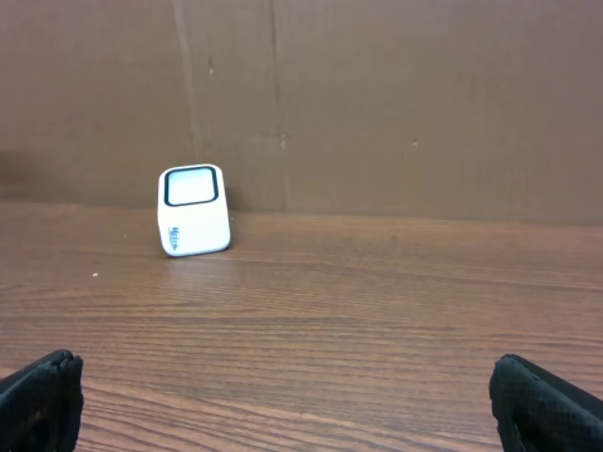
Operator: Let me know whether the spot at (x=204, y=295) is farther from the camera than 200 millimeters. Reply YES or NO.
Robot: YES
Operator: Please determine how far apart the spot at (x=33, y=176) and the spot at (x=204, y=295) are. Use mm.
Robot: 531 millimeters
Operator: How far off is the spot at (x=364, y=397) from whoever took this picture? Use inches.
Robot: 12.5 inches
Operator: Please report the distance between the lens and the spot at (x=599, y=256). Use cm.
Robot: 49.1 centimeters
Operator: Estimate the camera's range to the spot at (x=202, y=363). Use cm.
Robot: 35.9 centimeters
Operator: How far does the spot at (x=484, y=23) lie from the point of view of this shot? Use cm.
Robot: 49.3 centimeters
